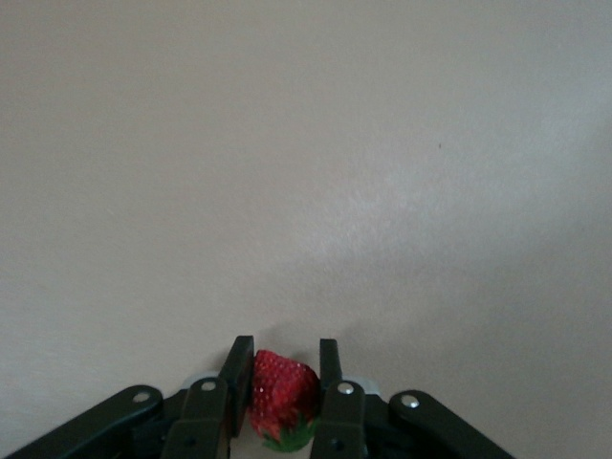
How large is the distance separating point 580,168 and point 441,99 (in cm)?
10.1

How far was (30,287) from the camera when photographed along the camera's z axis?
0.16m

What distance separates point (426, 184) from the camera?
21.2 centimetres

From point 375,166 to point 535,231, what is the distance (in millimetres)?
103

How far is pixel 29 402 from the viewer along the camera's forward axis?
0.15 m

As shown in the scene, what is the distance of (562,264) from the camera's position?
0.706ft

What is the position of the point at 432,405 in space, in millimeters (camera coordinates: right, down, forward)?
(36, 50, 108)

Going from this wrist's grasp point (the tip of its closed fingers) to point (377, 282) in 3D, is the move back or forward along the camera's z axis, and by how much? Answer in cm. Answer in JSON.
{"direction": "forward", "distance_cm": 2.8}

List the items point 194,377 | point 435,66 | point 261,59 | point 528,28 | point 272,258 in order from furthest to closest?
point 528,28 > point 435,66 > point 261,59 > point 272,258 > point 194,377

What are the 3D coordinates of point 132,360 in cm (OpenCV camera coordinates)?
(-7.8, 5.6, 16.3)

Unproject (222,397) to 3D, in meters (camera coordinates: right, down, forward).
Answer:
(-0.026, 0.050, 0.112)

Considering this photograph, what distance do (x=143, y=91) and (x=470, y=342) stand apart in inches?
8.58

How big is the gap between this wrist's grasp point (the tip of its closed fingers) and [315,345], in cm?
2.1

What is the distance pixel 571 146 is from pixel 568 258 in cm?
7.7

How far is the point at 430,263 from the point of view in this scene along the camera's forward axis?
0.20 metres

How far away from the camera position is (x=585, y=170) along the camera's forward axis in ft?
0.78

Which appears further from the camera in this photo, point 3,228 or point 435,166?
point 435,166

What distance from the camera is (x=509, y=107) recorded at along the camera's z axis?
0.24 m

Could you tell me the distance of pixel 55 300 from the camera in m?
0.16

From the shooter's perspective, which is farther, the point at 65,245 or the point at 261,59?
the point at 261,59

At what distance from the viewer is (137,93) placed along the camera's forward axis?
0.20 metres

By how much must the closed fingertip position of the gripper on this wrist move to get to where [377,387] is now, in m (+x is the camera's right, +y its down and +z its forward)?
(0.042, 0.010, 0.008)

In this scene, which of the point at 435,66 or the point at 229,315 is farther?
the point at 435,66

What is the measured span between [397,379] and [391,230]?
0.248ft

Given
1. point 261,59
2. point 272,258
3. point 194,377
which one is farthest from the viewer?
point 261,59

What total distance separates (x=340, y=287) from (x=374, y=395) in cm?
7.1

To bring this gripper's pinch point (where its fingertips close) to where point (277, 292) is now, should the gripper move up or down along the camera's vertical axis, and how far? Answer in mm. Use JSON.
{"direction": "up", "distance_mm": 34}
